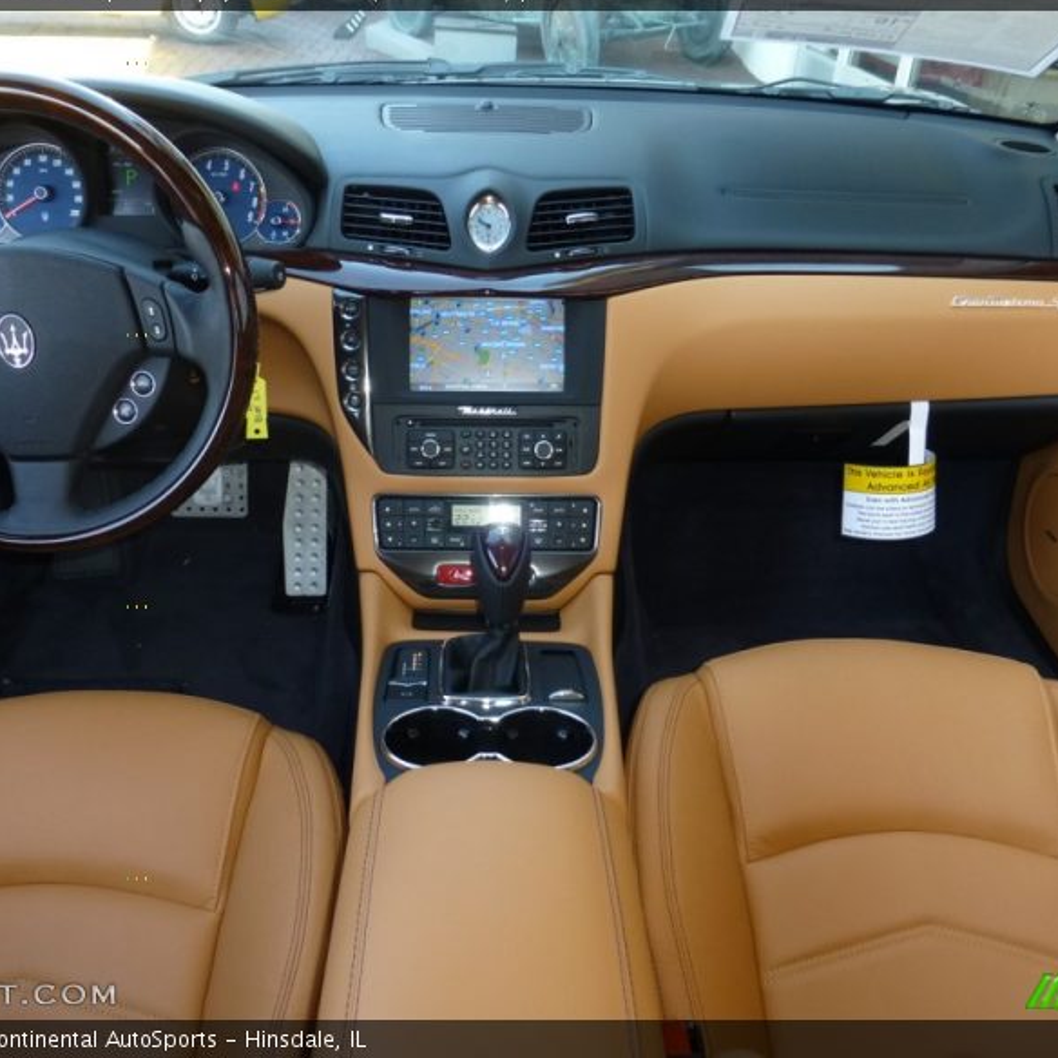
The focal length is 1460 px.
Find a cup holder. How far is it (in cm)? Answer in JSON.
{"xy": [490, 738], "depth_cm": 133.5}
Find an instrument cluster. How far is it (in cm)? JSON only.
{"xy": [105, 187], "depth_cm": 131.5}
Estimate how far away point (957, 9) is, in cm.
127.9
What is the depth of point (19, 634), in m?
1.78
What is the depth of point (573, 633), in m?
1.48
